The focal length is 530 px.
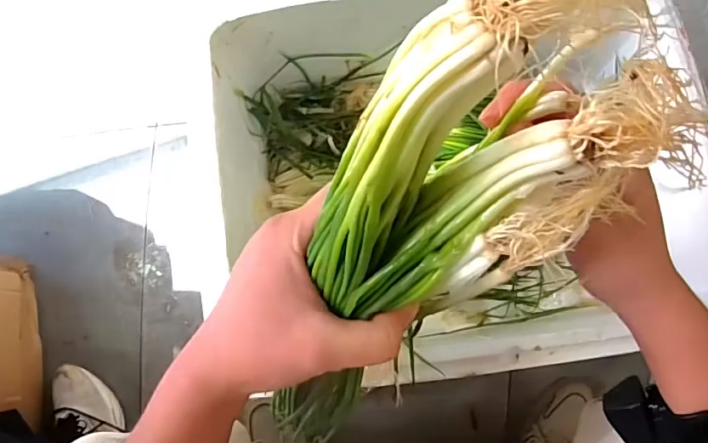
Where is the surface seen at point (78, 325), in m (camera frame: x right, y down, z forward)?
(-0.479, 0.166, 0.808)

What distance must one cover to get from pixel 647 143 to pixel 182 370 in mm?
236

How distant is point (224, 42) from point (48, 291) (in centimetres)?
57.2

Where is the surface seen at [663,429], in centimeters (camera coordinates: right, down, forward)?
(20.7, 12.7, 28.2)

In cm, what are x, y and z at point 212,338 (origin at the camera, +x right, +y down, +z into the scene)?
(-7.1, 5.7, 24.9)

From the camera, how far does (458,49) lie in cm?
15.8

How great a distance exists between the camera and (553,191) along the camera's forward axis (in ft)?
0.653

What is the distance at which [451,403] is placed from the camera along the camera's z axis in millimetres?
755

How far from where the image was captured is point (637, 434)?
0.990 ft

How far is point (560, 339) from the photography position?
0.469 metres

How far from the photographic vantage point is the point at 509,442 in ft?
2.423

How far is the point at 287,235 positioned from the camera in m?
0.243

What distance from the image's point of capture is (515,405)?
2.447 ft

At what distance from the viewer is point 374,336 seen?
0.761 ft
